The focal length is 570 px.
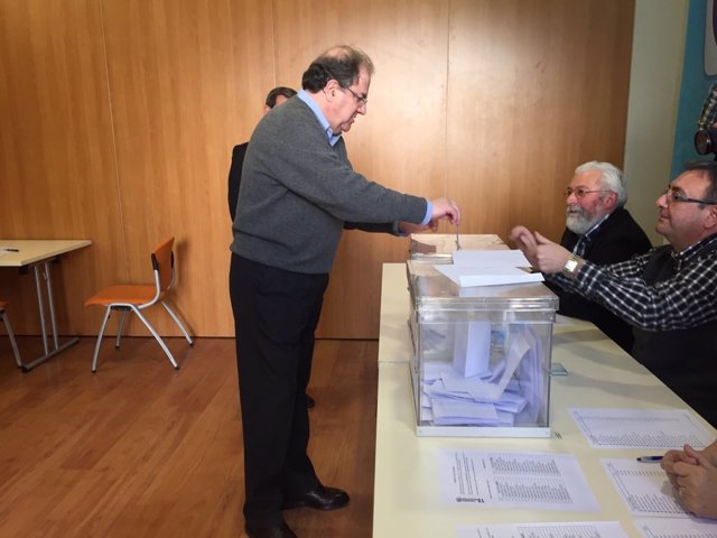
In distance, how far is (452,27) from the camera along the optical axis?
359 centimetres

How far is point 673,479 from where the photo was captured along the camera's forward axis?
1.04 m

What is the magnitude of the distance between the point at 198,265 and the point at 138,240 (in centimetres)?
47

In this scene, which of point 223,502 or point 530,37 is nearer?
point 223,502

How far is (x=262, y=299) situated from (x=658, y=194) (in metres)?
2.85

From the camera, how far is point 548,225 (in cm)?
381

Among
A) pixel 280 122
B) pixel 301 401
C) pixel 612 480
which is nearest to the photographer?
pixel 612 480

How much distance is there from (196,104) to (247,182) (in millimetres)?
2384

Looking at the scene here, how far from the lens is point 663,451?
1176mm

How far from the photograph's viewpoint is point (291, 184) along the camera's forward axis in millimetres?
1574

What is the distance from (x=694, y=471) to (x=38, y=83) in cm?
430

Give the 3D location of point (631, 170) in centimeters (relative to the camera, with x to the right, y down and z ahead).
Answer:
(174, -62, 366)

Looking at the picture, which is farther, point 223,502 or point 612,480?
point 223,502

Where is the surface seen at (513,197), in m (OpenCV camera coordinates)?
(1.03, -0.47, 3.79)

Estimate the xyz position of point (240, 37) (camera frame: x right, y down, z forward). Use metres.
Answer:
(-0.76, -1.49, 3.69)

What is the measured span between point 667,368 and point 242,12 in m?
3.19

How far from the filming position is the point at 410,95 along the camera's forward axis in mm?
3697

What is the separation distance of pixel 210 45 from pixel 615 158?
2.71 meters

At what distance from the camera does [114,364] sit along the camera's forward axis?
3.65m

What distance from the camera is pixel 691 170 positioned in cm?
179

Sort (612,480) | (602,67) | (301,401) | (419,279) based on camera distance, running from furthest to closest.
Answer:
1. (602,67)
2. (301,401)
3. (419,279)
4. (612,480)

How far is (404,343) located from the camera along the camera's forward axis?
1.83 meters

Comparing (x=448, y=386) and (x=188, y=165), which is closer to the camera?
(x=448, y=386)
